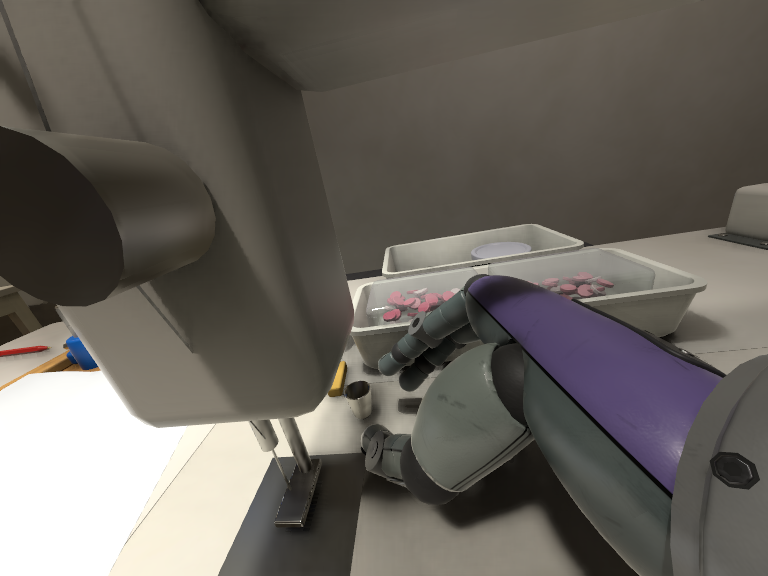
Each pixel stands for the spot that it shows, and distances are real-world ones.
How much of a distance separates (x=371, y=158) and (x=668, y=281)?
89.0cm

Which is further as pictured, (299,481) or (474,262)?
(474,262)

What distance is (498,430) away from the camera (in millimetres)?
73

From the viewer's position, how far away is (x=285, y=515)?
5.10 inches

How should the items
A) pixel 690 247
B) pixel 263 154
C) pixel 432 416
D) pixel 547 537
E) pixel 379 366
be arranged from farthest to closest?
1. pixel 690 247
2. pixel 379 366
3. pixel 547 537
4. pixel 432 416
5. pixel 263 154

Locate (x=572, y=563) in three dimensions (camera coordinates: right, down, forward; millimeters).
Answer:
(72, 105, 107)

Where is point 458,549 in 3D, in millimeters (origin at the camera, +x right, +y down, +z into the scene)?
(31, 109, 117)

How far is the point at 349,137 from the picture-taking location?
92.8 centimetres

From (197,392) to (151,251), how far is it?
48 mm

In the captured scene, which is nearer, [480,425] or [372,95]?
[480,425]

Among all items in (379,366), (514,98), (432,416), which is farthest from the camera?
(514,98)

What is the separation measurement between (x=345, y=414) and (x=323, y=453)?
0.030 metres

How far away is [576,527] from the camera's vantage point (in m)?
0.117

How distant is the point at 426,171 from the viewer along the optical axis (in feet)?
3.117

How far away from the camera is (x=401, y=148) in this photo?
0.929 meters

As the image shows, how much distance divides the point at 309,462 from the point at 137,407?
9.5cm

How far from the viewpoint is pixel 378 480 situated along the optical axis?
150 millimetres

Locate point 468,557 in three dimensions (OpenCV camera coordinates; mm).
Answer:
(34, 110, 114)

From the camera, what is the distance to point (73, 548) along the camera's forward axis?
5.65 inches

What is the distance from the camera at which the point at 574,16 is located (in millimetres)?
67

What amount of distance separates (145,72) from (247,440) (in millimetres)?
207

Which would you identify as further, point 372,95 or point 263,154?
point 372,95

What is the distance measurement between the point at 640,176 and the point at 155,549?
1312 millimetres
